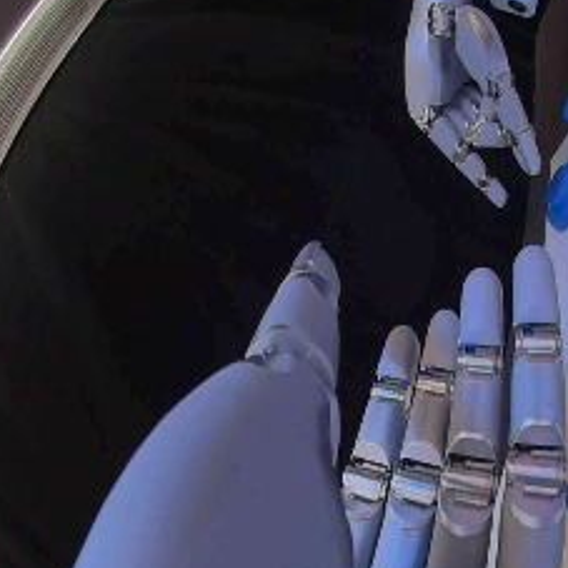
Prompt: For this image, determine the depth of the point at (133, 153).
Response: approximately 903 millimeters

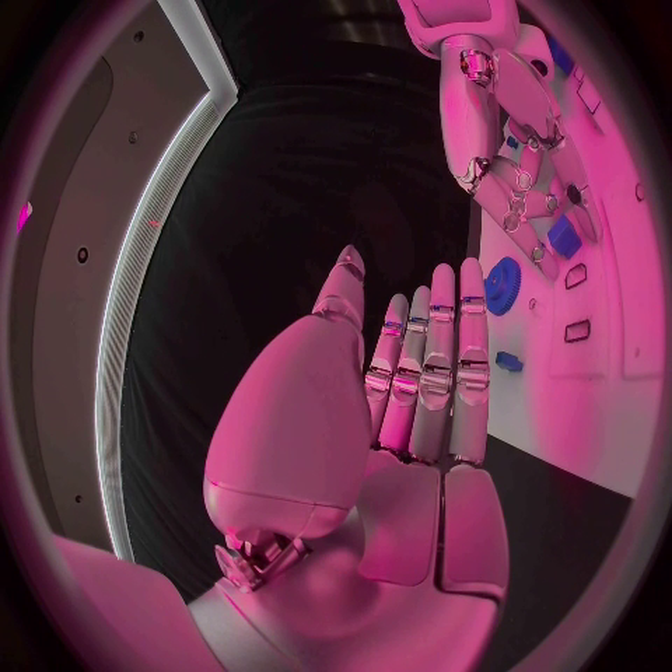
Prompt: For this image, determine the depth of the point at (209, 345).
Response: approximately 764 millimeters

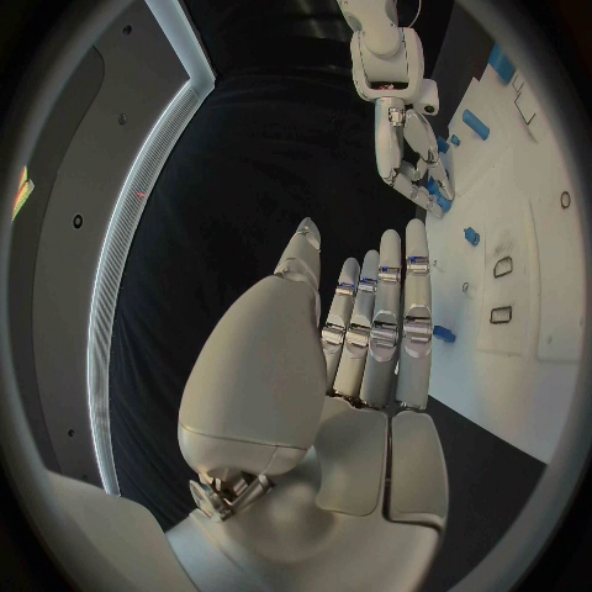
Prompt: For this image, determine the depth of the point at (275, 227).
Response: approximately 685 millimeters

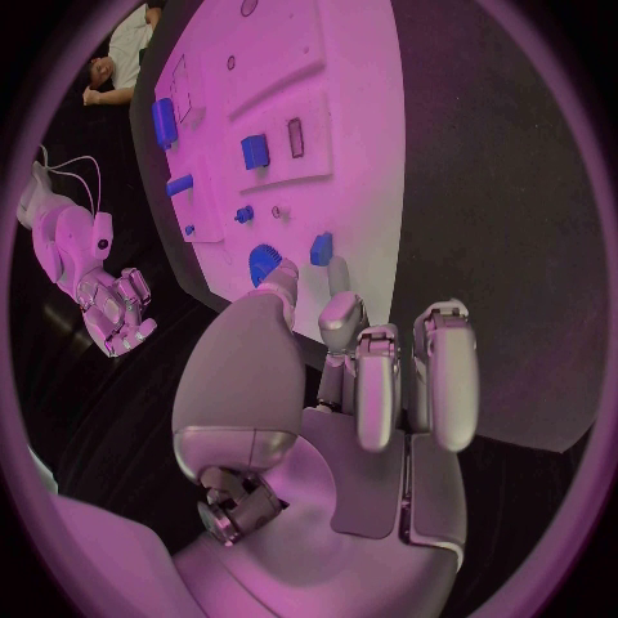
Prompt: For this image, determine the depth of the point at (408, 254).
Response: approximately 126 millimeters

